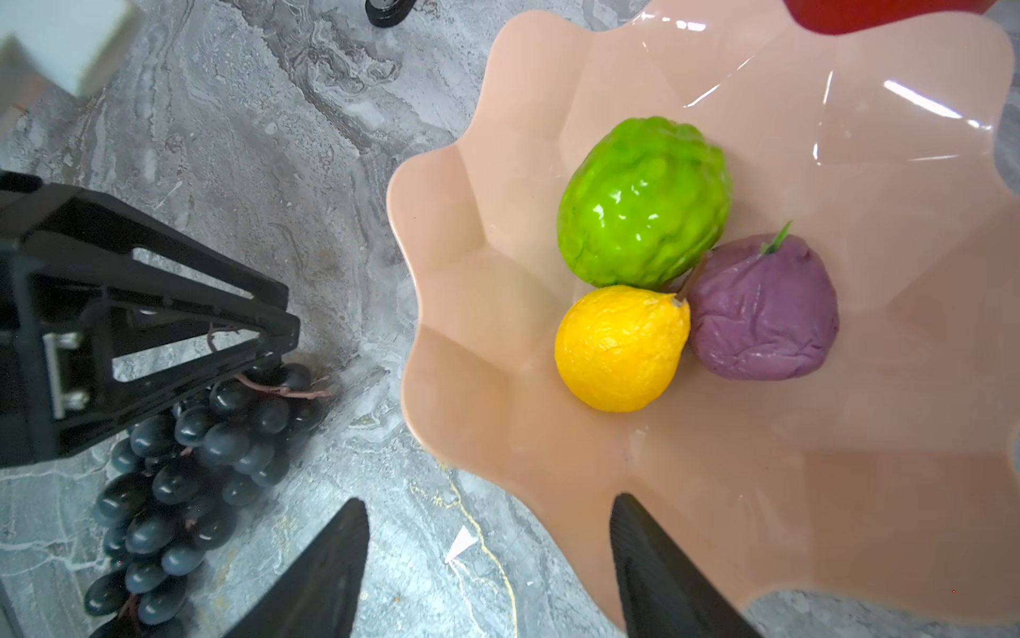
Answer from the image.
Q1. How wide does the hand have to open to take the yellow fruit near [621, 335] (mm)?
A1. 49mm

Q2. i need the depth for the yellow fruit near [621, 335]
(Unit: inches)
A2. 5.4in

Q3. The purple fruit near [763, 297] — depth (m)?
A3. 0.131m

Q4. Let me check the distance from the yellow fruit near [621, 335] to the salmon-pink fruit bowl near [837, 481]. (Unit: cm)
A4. 9.3cm

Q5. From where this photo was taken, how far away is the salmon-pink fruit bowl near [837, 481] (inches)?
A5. 5.2in

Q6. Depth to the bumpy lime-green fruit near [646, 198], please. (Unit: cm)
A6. 13.3cm

